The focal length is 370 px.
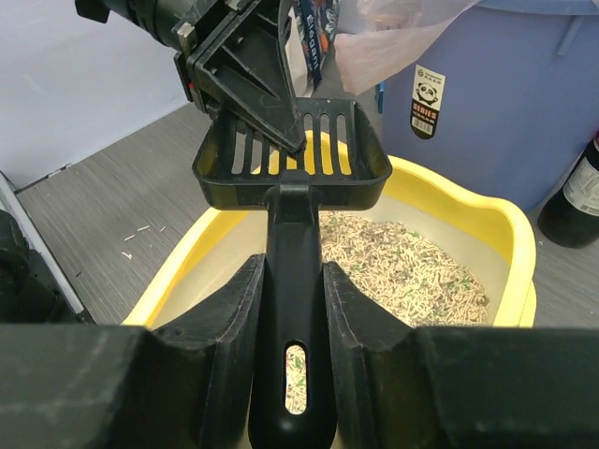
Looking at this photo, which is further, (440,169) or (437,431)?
(440,169)

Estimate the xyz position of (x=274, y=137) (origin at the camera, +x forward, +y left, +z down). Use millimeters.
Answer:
(237, 17, -56)

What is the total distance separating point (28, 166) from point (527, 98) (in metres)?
0.711

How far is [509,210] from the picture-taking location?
26.6 cm

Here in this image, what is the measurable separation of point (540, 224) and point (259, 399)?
1.551 ft

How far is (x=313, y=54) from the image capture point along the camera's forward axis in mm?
616

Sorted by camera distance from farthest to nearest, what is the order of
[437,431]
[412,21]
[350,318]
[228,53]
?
[412,21] → [228,53] → [350,318] → [437,431]

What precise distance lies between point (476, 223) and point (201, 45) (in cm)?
25.3

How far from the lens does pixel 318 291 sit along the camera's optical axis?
4.23 inches

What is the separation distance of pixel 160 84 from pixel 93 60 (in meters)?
0.122

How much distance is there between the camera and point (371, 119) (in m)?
0.596

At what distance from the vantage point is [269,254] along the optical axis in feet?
0.433

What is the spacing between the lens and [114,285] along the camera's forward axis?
43.4cm

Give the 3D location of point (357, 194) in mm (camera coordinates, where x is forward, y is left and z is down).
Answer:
(180, -28, -15)

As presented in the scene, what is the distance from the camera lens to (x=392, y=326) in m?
0.075

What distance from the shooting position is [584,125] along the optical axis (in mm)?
307

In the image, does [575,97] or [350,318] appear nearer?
[350,318]
